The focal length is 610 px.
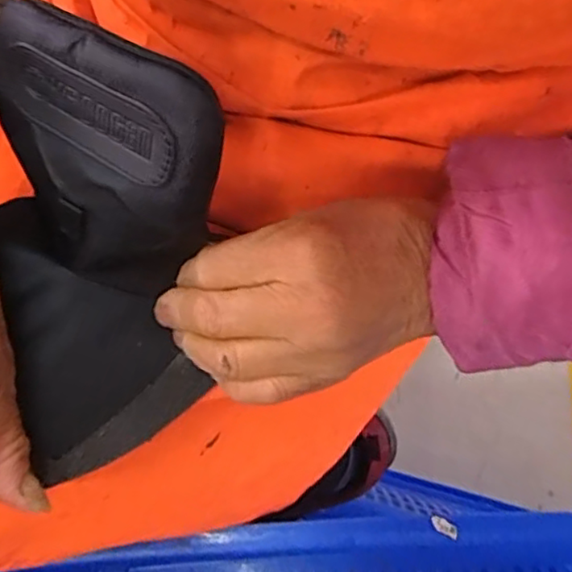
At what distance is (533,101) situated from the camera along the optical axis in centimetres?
27.3

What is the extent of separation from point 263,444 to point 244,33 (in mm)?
223

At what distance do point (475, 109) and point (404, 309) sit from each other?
0.10 metres

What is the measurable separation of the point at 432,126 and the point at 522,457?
72.1 centimetres

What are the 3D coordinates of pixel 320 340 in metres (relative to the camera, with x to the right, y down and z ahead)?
(0.011, 0.016, 0.228)

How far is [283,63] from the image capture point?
251 mm

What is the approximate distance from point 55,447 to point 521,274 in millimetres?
193

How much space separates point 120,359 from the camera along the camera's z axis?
26.6cm

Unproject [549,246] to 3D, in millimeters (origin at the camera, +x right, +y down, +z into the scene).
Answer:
(92, -17, 226)

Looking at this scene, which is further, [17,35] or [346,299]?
[346,299]

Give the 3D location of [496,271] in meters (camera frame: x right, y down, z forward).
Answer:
(0.075, -0.008, 0.231)

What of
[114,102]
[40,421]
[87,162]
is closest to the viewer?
[114,102]

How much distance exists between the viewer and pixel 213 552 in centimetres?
44.4

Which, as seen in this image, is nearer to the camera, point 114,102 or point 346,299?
point 114,102

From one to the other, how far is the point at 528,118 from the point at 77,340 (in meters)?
0.22

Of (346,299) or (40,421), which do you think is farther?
(40,421)

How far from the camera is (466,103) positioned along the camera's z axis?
0.27 m

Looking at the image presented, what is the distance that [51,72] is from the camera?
190 millimetres

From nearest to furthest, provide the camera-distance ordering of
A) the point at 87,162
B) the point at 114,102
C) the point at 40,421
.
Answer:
the point at 114,102 < the point at 87,162 < the point at 40,421

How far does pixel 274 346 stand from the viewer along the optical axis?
235mm

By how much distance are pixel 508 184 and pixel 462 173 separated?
1.9 cm

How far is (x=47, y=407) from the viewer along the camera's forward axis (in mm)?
257

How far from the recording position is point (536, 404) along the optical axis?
0.91m
